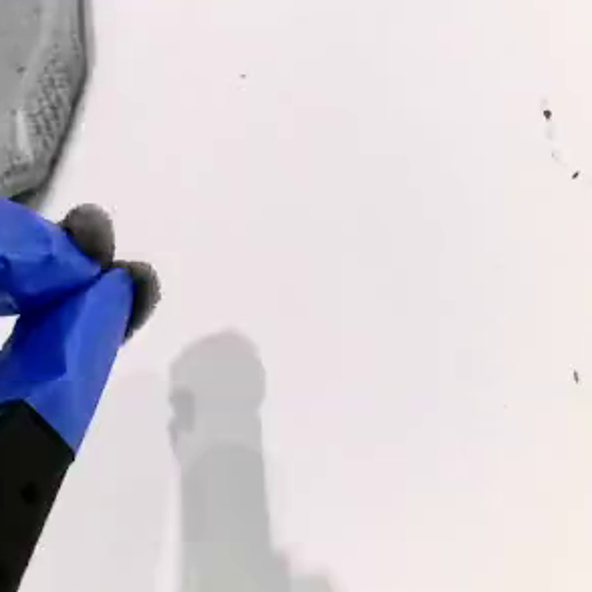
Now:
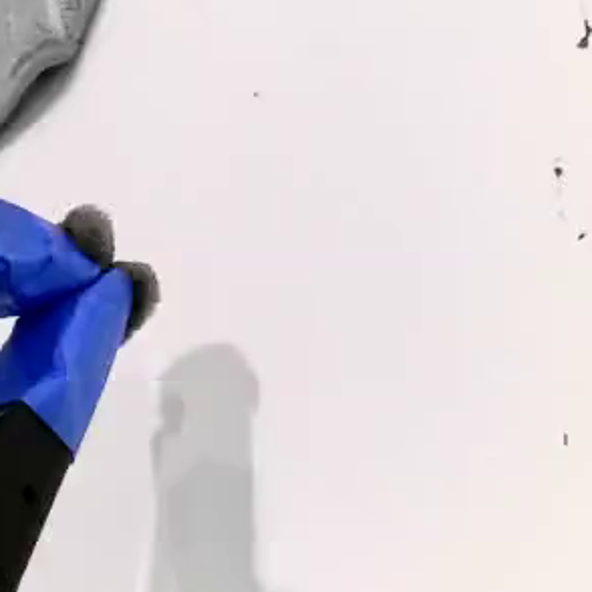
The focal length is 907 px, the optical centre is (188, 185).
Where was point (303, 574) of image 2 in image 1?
[323, 548]
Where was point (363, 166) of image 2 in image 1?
[352, 133]
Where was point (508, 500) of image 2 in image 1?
[523, 450]
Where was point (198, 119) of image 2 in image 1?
[187, 107]
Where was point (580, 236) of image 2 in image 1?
[574, 175]
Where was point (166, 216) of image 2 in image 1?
[162, 206]
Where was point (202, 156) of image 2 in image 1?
[193, 142]
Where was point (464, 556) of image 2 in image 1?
[483, 512]
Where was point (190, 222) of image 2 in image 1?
[186, 209]
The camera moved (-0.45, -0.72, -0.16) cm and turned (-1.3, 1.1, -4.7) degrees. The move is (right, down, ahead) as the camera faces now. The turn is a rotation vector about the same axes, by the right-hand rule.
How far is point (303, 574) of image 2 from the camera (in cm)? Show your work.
Match in image 1: (323, 548)
Lens distortion: small
With the camera's turn undone = (323, 548) rotated by (1.3, -1.1, 4.7) degrees = (275, 533)
Parallax in y = 533 − 574 = -41 px
Pixels from centre = 533 − 185 = 348 px
Depth = (focal length × move down − pixels from centre × move ahead) / parallax = (907 × (-0.72) − 348 × (-0.16)) / (-41) = (-653.04 − (-55.68)) / (-41) = -597.36 / (-41) = 14.6 cm
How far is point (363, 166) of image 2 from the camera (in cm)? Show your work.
Match in image 1: (352, 133)
Lens distortion: small
With the camera's turn undone = (352, 133) rotated by (1.3, -1.1, 4.7) degrees = (339, 125)
Parallax in y = 125 − 166 = -41 px
Pixels from centre = 125 − 185 = -60 px
Depth = (focal length × move down − pixels from centre × move ahead) / parallax = (907 × (-0.72) − (-60) × (-0.16)) / (-41) = (-653.04 − 9.6) / (-41) = -662.64 / (-41) = 16.2 cm
